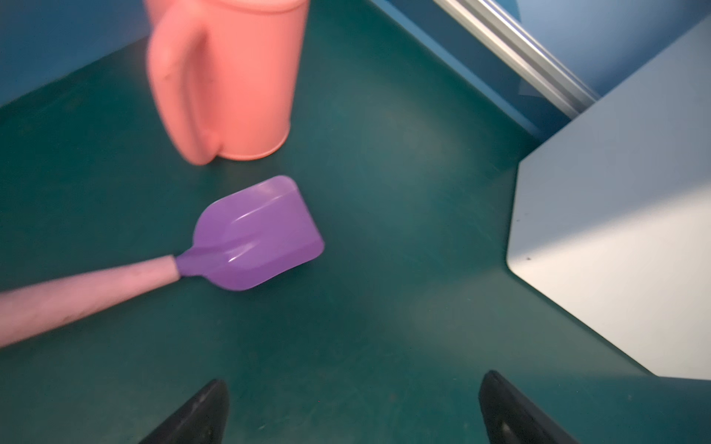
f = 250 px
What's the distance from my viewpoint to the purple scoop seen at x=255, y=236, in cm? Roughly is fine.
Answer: 19
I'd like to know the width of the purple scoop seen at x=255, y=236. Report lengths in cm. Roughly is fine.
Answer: 7
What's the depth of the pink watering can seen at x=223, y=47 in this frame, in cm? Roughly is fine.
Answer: 14
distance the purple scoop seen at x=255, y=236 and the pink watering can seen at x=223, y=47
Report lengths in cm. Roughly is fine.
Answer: 11
